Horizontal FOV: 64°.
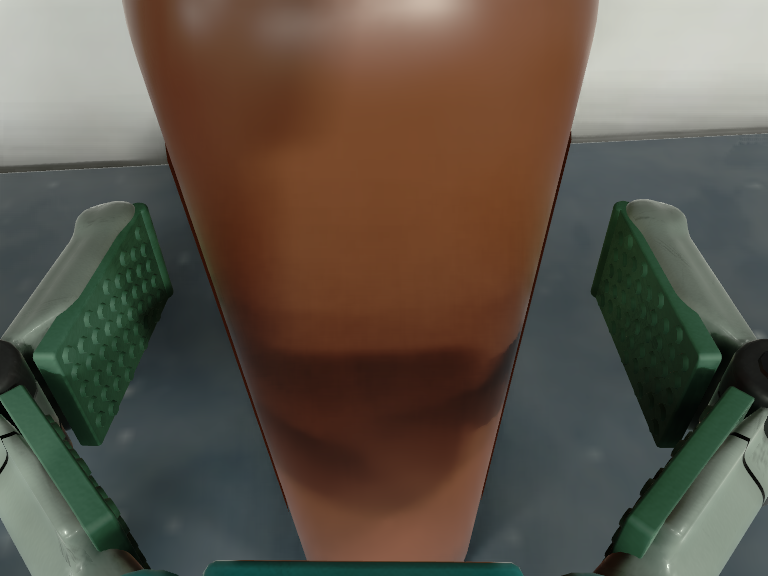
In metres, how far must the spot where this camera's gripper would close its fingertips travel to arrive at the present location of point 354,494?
0.06

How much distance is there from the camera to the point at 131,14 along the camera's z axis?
0.07m

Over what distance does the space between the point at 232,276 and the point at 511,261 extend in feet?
0.14

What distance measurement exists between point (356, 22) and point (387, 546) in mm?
152

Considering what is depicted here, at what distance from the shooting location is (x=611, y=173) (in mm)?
373

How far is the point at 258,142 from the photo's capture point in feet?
0.24

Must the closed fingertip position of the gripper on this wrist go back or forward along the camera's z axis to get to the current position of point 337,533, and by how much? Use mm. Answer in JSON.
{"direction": "forward", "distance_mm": 34}

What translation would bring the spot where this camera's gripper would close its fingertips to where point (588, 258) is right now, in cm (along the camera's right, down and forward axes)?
(10.9, -0.6, 19.1)

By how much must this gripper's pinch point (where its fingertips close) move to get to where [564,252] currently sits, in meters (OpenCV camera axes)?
(0.097, -0.010, 0.194)

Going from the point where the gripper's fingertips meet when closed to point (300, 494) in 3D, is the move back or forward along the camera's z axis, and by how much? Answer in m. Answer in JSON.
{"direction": "forward", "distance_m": 0.021}

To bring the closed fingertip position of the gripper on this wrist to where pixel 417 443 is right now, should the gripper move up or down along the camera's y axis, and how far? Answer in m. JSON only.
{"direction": "down", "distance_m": 0.042}

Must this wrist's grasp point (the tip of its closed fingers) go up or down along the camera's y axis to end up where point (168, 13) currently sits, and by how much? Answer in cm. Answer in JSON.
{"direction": "up", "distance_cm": 2.0}

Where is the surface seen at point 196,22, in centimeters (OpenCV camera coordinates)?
(-2.0, -2.8, 6.5)

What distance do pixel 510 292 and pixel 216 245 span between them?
0.156 ft

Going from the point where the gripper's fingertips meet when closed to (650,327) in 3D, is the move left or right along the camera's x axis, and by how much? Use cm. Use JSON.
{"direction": "right", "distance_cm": 4.9}

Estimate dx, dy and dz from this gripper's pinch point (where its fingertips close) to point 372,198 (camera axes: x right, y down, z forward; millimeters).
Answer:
(-1, -2, -57)

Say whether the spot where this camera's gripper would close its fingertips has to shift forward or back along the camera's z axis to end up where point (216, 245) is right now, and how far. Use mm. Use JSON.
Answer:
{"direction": "back", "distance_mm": 44}

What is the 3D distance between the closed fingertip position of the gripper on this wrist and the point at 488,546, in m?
0.15

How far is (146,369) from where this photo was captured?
28.5cm

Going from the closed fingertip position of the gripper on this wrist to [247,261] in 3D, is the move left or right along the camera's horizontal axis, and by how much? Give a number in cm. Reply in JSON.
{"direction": "left", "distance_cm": 1.9}
